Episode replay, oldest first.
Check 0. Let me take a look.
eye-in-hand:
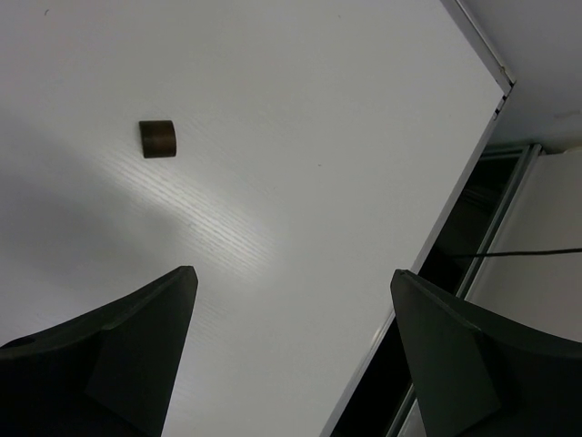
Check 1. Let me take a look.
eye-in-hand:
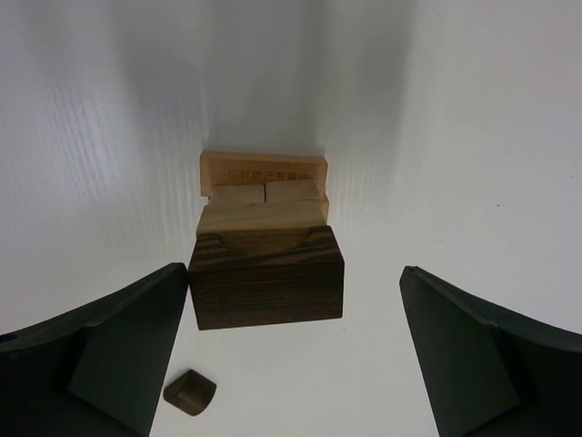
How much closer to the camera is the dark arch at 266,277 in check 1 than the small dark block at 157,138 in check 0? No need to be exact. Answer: 193 mm
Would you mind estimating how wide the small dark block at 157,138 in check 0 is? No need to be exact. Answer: roughly 31 mm
